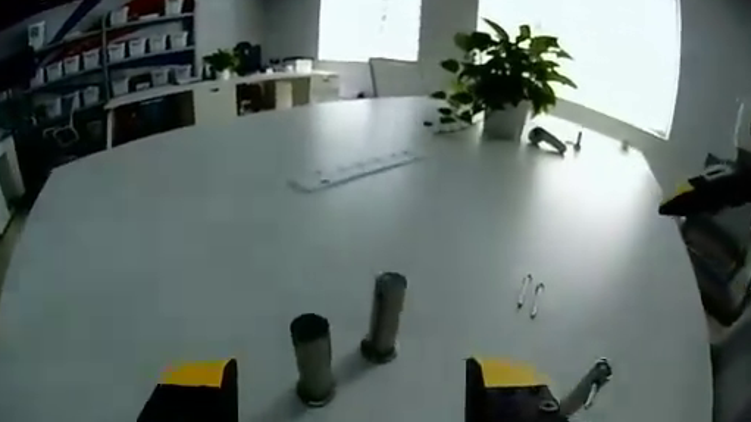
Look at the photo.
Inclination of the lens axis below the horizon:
28°
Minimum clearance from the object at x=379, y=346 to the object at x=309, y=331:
3 cm
